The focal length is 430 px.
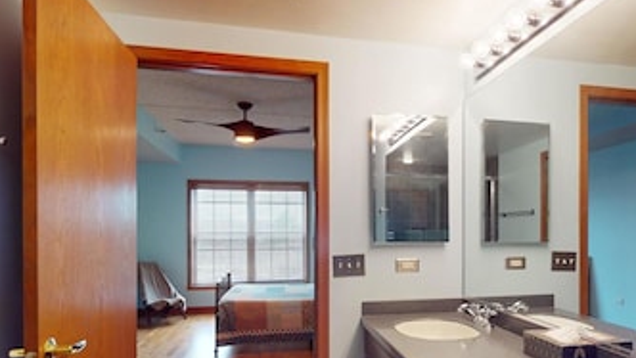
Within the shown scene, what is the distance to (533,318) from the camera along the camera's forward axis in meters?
1.66

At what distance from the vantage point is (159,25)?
224 cm

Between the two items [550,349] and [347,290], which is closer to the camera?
[550,349]

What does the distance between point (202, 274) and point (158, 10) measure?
5177 mm

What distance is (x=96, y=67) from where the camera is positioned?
5.64ft

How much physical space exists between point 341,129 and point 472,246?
2.97ft

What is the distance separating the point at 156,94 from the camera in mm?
4419

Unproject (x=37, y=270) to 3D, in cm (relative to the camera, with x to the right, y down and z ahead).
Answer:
(-74, 26, 127)

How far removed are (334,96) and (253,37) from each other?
47 cm

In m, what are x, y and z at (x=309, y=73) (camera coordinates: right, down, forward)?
(-0.01, -0.50, 2.26)

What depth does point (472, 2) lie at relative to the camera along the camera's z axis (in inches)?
74.5

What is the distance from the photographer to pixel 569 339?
1.24 meters

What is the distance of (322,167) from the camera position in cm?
221

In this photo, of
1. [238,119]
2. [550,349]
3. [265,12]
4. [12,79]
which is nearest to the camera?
[550,349]

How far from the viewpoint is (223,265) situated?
6.83 meters

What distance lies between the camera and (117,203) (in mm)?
1875

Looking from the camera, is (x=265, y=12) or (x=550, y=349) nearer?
(x=550, y=349)

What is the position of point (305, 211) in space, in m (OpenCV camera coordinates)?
(-0.13, 0.56, 6.93)

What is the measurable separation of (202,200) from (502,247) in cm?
557

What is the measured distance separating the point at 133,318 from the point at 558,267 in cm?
185

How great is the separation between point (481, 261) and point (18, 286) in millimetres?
1893

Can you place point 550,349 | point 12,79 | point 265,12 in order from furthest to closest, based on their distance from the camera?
point 265,12, point 12,79, point 550,349

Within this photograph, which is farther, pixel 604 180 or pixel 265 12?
pixel 265 12
